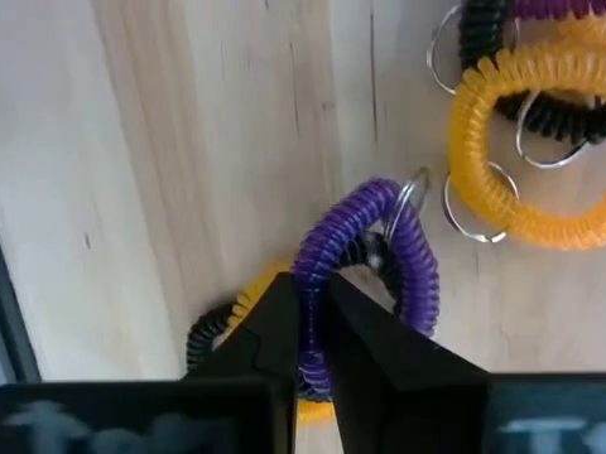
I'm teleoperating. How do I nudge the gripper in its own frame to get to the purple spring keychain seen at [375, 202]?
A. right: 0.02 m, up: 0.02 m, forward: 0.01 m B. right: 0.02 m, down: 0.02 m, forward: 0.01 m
A
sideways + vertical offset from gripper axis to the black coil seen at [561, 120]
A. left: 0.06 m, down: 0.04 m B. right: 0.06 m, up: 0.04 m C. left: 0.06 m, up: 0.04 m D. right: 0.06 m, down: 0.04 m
B
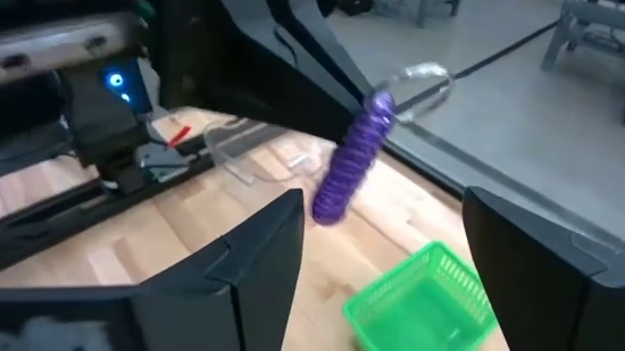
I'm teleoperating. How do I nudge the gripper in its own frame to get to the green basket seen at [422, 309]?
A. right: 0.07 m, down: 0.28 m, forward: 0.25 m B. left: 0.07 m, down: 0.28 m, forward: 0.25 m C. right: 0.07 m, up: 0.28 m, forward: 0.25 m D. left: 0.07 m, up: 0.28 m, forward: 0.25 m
A
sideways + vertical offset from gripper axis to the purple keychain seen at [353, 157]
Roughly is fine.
left: 0.01 m, up: 0.01 m
